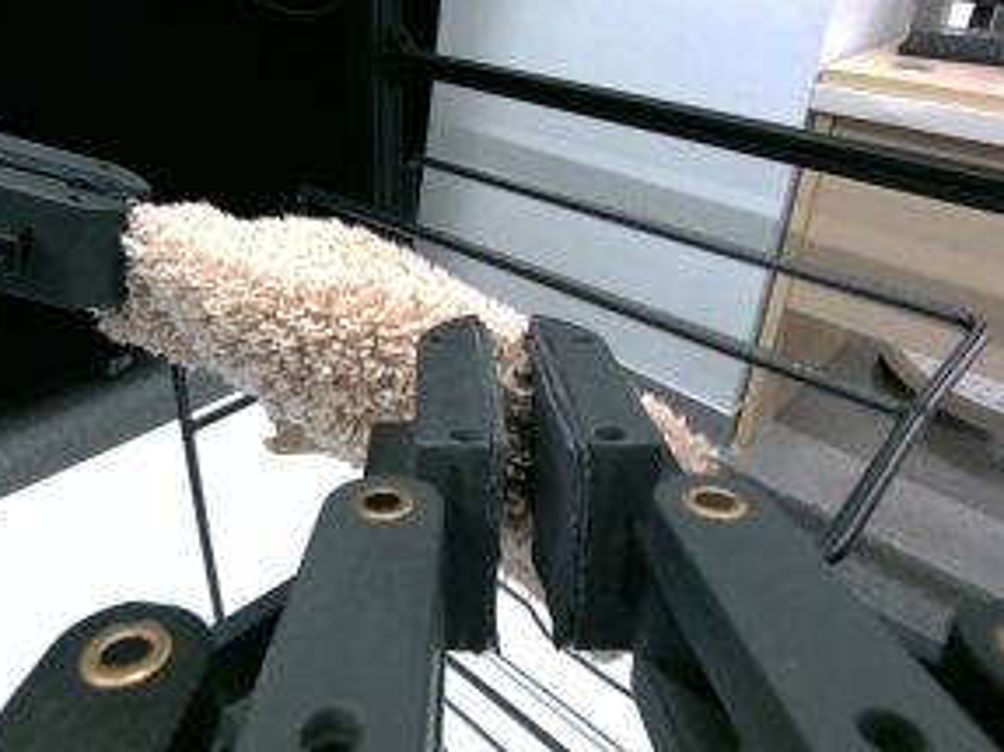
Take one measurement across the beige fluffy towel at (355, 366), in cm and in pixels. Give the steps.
True size: about 4.0 cm
Opposite edges: (312, 438), (419, 261)
Apparent size = sqrt((419 - 312)^2 + (438 - 261)^2) = 207 px
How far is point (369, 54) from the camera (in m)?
1.381
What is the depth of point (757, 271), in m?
1.339
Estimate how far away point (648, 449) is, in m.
0.076
